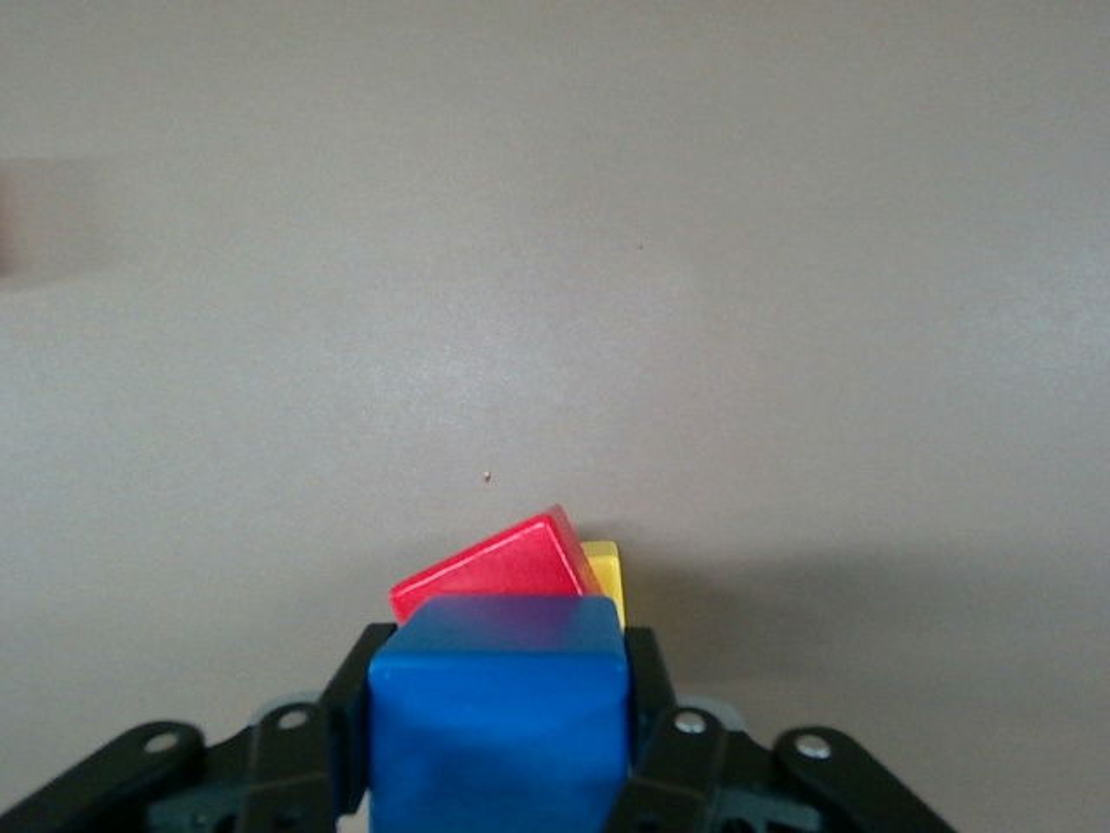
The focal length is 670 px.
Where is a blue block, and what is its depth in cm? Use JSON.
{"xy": [498, 701], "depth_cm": 12.0}
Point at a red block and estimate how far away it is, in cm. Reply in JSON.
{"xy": [493, 566], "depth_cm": 18.2}
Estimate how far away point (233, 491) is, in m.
0.29
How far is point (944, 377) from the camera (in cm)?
27.2
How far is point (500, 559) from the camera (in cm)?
18.2
